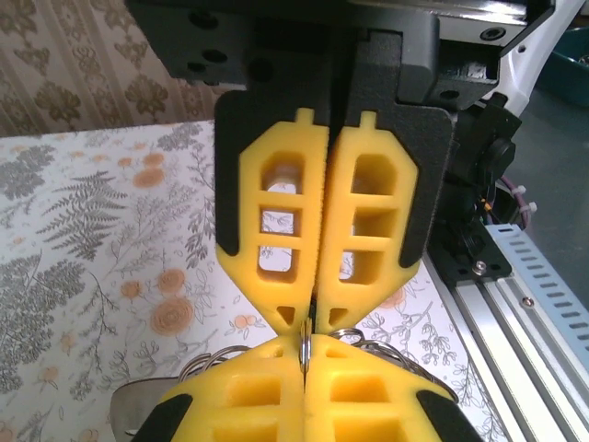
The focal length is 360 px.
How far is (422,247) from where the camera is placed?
0.090 m

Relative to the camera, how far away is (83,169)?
19.18 inches

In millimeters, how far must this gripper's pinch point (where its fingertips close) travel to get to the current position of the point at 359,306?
19

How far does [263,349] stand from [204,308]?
0.900 feet

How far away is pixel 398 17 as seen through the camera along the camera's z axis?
0.077m

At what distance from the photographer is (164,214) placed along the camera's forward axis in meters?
0.426

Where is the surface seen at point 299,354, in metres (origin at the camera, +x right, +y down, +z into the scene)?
(0.000, 0.029, 0.078)

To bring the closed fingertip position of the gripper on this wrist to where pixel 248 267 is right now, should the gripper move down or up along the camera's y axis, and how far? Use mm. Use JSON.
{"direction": "up", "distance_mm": 23}

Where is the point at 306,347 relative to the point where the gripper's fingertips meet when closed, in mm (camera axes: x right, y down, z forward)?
(0, -6, -13)

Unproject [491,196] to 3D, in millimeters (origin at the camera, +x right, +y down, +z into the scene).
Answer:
(237, -30, 435)

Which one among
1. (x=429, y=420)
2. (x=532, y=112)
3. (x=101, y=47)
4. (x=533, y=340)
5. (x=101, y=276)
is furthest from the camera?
(x=532, y=112)

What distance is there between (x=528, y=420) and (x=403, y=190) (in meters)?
0.285

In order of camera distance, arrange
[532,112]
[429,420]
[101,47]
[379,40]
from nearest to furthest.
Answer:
[429,420], [379,40], [101,47], [532,112]

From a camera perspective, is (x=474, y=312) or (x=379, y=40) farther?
(x=474, y=312)

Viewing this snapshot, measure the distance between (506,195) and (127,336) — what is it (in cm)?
45.0

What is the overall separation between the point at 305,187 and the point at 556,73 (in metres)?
0.690

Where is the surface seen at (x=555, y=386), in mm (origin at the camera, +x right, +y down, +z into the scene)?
(208, 133, 286)

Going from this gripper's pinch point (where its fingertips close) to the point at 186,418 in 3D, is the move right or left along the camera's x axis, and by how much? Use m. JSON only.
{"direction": "left", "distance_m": 0.020}

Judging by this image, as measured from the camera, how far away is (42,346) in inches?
12.32

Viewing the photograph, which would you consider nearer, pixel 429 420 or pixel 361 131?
pixel 429 420

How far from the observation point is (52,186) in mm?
464

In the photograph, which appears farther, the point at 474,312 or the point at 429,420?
the point at 474,312

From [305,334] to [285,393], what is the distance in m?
0.023

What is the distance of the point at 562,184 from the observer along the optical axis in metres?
0.454

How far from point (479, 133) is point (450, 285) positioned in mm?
149

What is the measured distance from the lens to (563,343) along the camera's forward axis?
310mm

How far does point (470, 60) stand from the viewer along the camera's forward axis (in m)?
0.102
